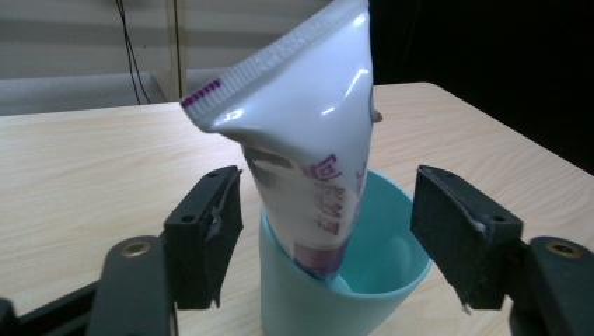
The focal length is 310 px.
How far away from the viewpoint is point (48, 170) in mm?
269

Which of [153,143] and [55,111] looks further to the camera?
[55,111]

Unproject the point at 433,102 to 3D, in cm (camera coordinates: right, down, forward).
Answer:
(24.9, -12.0, 55.4)

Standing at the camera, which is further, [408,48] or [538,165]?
[408,48]

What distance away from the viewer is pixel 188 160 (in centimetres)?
31.3

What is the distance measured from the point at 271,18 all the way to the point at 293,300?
58.31 inches

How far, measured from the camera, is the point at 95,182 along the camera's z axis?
0.879 ft

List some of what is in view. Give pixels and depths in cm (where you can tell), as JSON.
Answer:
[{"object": "teal cup", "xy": [378, 279], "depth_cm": 19.0}, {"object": "white toothpaste tube", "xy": [301, 140]}]

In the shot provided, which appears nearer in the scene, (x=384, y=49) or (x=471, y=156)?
(x=471, y=156)

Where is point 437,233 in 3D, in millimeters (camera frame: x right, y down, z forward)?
(40, 19, 87)

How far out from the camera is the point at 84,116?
33.6cm

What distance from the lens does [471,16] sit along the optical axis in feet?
3.603

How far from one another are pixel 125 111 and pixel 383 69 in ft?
4.338

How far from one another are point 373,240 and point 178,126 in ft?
0.865

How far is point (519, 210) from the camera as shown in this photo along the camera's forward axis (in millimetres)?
350

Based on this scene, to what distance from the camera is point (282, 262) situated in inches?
5.01

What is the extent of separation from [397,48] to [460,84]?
0.364m

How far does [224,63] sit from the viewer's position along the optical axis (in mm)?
1432
